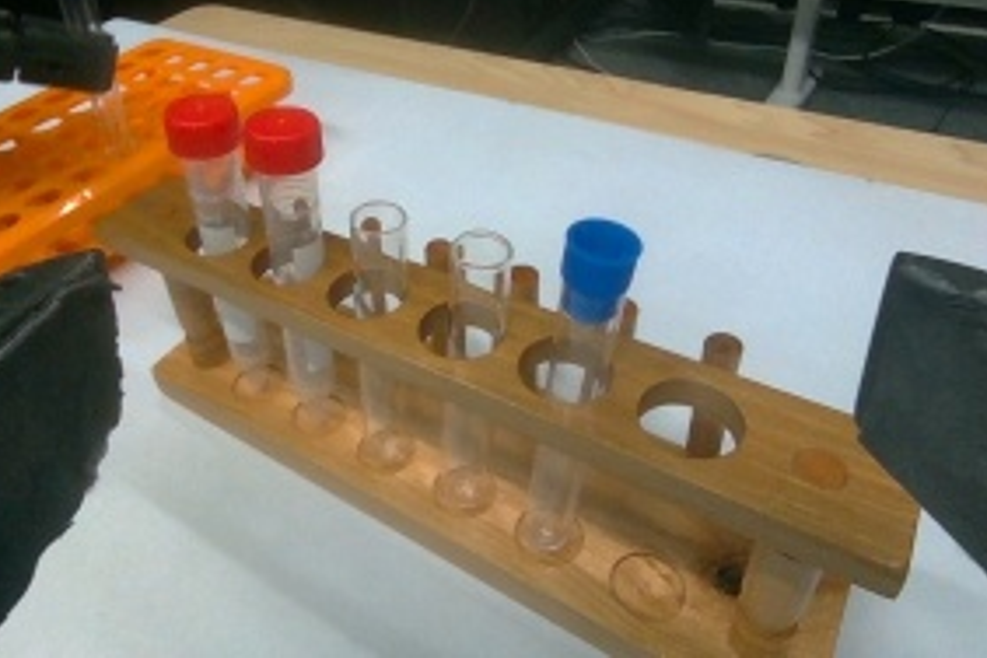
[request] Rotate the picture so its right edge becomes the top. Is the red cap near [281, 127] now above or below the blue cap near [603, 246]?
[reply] below
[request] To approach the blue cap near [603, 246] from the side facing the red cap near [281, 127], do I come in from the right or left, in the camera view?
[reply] left
